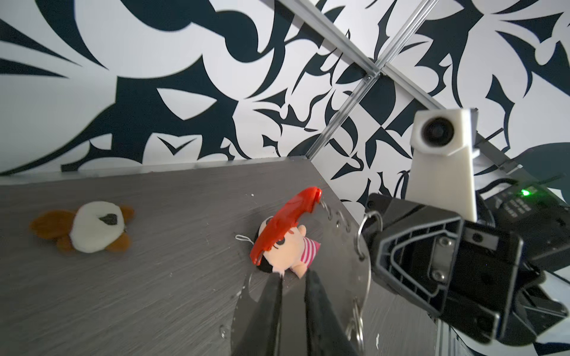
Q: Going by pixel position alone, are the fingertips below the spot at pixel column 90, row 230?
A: yes
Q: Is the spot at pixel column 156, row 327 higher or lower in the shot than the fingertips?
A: lower
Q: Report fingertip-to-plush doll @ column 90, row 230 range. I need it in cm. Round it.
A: 35
